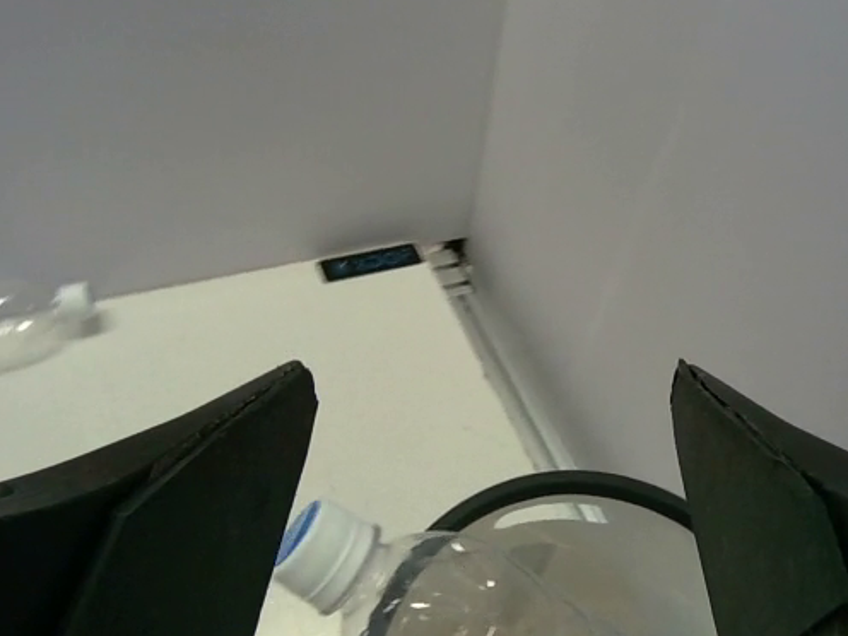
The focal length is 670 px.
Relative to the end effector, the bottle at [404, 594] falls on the left.
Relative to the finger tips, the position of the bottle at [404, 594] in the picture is lower.
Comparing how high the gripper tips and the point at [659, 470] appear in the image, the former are higher.
